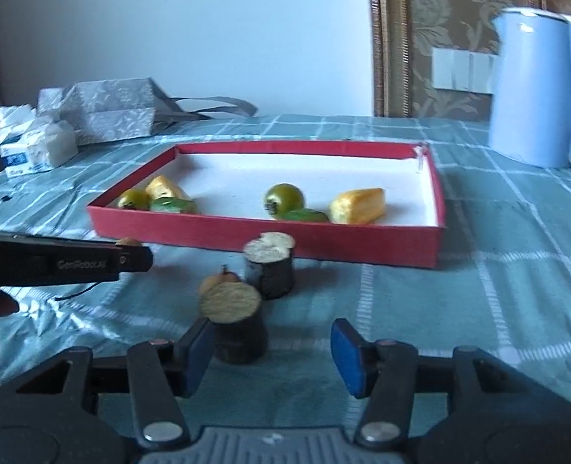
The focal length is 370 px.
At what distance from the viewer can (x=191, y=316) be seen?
0.232 metres

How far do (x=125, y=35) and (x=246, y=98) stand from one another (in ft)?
1.309

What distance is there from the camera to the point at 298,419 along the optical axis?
163 millimetres

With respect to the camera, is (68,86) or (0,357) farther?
(68,86)

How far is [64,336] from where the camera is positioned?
0.210 m

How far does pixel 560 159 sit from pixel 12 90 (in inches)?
59.31

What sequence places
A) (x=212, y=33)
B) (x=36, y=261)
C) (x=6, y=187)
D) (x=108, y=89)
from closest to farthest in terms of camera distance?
(x=36, y=261) < (x=6, y=187) < (x=108, y=89) < (x=212, y=33)

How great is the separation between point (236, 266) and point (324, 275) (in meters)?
0.068

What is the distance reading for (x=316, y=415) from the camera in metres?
0.164

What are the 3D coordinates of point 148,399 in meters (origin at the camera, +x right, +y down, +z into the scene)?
(-0.027, 0.033, 0.065)

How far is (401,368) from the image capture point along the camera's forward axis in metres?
0.079

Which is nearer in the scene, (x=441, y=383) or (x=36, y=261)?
(x=441, y=383)

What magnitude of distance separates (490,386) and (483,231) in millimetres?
263

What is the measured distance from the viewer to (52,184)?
489 millimetres

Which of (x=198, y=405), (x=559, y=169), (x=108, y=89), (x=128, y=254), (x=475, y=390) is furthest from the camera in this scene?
(x=108, y=89)

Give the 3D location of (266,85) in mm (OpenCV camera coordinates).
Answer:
(-42, -339, 816)

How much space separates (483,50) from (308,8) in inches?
15.41

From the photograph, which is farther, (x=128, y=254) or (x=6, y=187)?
(x=6, y=187)

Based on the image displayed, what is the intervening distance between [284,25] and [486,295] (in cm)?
73.3

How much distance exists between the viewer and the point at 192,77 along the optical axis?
849 millimetres

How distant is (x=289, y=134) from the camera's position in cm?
59.4

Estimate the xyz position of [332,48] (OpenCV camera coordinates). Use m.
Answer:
(0.106, -0.401, 0.738)

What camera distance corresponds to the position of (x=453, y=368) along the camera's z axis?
77 mm
